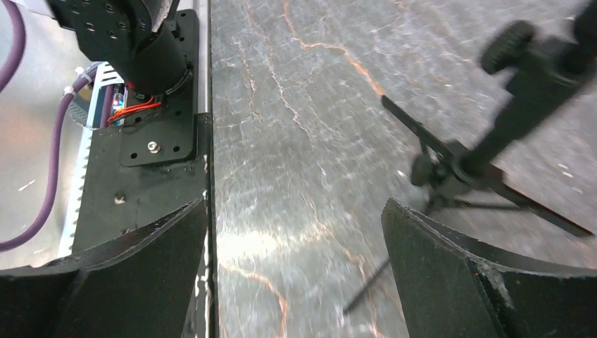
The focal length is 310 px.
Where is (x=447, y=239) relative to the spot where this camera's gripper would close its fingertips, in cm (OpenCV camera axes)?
(4.7, 0.4, -5.7)

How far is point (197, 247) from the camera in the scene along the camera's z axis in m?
0.134

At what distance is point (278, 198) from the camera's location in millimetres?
258

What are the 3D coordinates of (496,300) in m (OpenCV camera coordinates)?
(0.042, 0.027, 0.064)

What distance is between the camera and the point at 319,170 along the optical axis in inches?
10.43

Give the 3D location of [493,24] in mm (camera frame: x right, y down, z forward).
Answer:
(206, -153, 317)

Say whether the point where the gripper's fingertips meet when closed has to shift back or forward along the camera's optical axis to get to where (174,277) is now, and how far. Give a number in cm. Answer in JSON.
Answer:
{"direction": "back", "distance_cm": 4.1}

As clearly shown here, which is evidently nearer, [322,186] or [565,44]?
[565,44]

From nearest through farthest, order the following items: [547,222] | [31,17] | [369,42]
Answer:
[547,222]
[369,42]
[31,17]

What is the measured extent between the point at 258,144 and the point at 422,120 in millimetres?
152

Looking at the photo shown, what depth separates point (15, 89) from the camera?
13.18 inches

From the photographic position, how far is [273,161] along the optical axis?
27.3 cm

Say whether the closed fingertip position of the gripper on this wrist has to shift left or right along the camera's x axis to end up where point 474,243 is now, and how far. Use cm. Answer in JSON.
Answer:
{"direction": "right", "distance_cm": 5.4}

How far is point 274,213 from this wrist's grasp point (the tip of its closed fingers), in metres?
0.106

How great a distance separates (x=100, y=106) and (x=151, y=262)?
0.295 meters

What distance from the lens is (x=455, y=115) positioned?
0.276 m

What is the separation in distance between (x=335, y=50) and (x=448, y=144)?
0.179 m

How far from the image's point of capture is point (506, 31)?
0.379ft

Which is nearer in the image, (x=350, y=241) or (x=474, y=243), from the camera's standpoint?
(x=474, y=243)

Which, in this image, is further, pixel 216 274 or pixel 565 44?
pixel 216 274

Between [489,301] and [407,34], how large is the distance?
31.8 centimetres

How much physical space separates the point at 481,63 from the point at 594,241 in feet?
0.647

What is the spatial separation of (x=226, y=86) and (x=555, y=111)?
0.887ft

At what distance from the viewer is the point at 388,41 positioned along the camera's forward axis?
1.052 ft

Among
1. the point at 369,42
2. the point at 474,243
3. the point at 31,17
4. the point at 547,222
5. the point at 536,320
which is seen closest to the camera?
the point at 536,320

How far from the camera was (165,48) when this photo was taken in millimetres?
262

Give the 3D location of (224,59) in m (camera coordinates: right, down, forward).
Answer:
(-0.079, -0.120, 0.330)
